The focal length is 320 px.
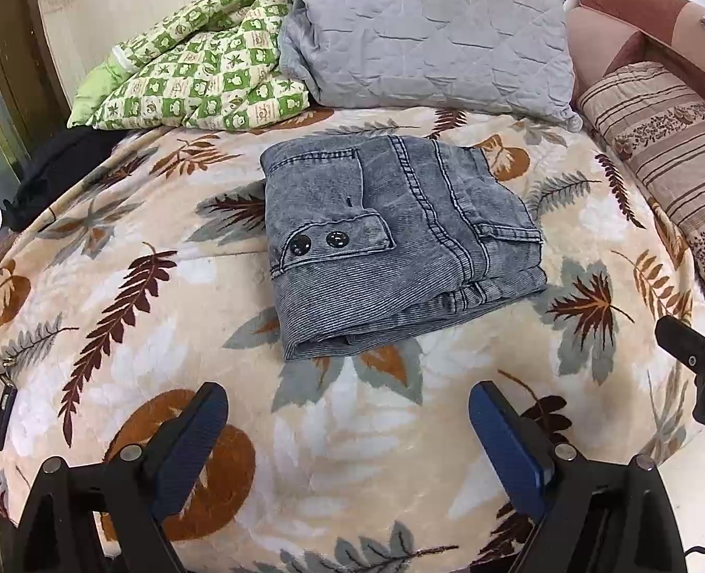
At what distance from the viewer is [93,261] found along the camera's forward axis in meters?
0.293

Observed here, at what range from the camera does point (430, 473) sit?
0.602 feet

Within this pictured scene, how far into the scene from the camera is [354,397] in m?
0.215

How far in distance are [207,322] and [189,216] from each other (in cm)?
15.7

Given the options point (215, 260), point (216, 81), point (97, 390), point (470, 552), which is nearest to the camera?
point (470, 552)

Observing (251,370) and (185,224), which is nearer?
(251,370)

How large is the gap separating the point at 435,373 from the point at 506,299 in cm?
9.5

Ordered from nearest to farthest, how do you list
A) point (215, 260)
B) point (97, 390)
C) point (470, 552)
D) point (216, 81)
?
point (470, 552)
point (97, 390)
point (215, 260)
point (216, 81)

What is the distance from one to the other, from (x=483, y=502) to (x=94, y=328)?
1.203 feet

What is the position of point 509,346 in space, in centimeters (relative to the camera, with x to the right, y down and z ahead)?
(12.8, 4.8, 23.7)

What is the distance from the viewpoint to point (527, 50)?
438mm

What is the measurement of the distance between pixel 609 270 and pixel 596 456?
224mm

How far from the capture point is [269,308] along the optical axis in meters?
0.262

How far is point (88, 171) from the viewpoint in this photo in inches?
15.63

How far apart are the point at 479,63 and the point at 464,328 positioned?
0.509 metres

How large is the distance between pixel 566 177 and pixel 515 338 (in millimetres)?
345

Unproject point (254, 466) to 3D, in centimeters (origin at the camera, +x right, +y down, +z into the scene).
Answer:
(-6.5, 12.0, 18.3)

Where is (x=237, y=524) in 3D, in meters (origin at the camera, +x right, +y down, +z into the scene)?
(-0.076, 0.158, 0.161)

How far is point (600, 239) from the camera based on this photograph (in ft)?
1.074

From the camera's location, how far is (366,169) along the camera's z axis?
259 mm

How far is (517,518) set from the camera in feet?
0.532

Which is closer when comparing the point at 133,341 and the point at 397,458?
the point at 397,458
